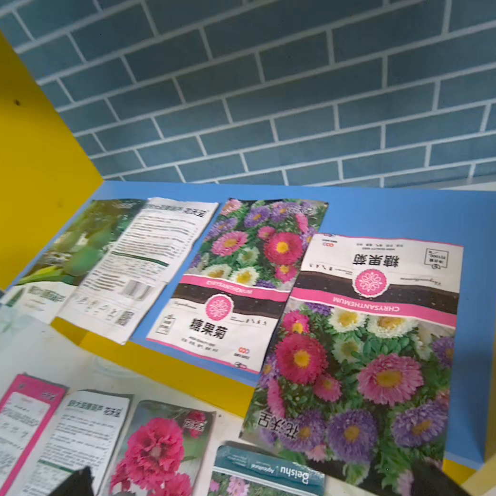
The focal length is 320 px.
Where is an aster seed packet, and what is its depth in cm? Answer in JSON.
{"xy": [349, 406], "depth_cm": 19.9}
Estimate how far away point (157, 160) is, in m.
0.598
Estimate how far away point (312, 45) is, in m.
0.405
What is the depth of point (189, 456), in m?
0.359
